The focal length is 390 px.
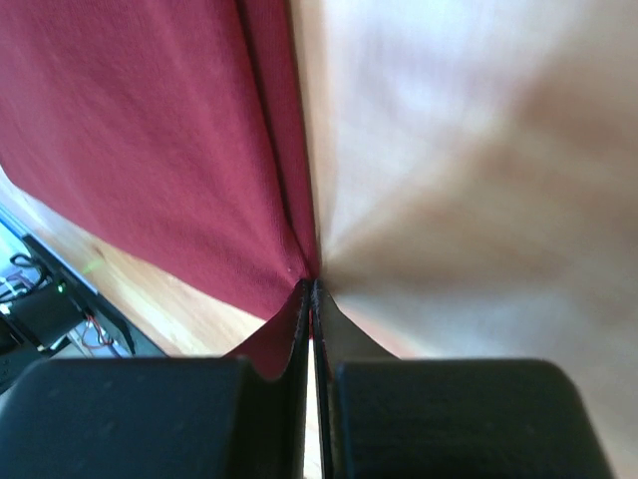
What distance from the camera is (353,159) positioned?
10.3 centimetres

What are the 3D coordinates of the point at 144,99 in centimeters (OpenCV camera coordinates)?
(-6.6, -5.3, 14.8)

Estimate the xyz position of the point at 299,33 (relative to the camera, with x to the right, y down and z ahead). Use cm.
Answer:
(-0.4, -4.9, 9.3)

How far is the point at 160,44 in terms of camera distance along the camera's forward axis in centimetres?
12.2

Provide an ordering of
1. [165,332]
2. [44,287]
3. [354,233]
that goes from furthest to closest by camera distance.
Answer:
[44,287]
[165,332]
[354,233]

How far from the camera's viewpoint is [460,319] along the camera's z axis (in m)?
0.111

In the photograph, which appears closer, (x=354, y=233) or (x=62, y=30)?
(x=354, y=233)

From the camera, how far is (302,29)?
0.091 m

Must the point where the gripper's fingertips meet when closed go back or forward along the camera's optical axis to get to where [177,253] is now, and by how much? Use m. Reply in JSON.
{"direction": "forward", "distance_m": 0.063}

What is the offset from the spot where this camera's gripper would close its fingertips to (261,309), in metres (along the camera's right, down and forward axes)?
(-0.025, 0.015, 0.039)

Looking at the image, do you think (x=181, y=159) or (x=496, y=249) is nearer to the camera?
(x=496, y=249)

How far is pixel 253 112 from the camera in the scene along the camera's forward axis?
117 millimetres

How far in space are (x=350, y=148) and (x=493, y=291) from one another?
0.172ft

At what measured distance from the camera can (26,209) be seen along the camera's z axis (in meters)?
0.412

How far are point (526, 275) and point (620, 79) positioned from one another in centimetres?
4.5

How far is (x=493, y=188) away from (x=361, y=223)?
1.59 inches

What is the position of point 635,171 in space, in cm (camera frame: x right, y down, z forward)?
(5.6, -1.2, 6.6)

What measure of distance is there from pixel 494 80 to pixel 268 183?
0.076 metres

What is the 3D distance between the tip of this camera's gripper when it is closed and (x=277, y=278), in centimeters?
1.9

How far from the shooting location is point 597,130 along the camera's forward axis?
6.6 cm

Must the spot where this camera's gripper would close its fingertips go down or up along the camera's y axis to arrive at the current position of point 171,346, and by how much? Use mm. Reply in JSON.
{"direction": "down", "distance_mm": 82}

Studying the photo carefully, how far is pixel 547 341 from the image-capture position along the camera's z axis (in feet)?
0.317

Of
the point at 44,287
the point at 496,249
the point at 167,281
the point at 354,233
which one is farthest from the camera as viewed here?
the point at 44,287

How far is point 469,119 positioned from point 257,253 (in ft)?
0.335

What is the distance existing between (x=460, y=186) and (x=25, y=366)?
0.485 meters

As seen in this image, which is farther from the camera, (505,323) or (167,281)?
(167,281)

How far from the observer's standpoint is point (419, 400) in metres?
0.032
